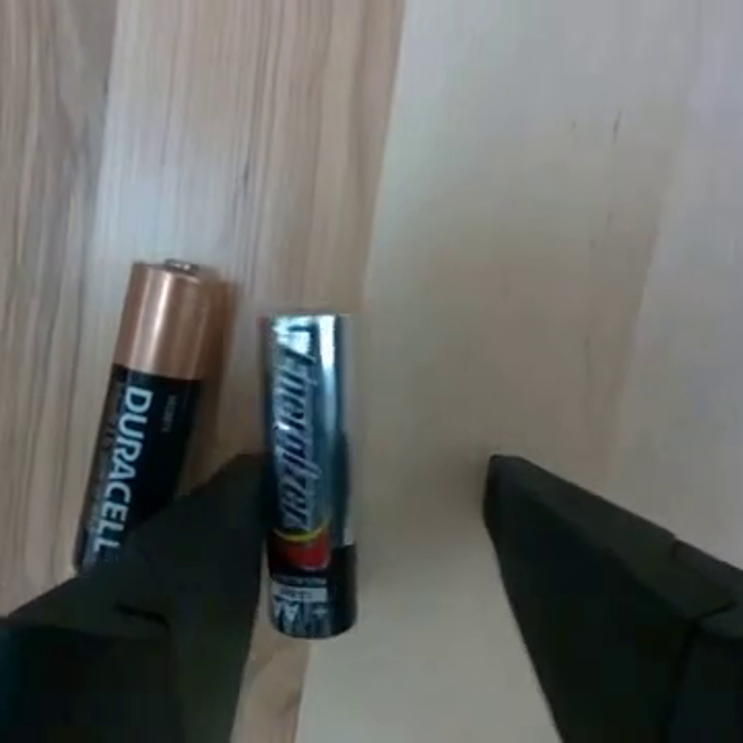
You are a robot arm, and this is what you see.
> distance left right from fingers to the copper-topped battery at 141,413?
Around 3.4 centimetres to the left.
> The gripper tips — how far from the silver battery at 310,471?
approx 2.1 centimetres
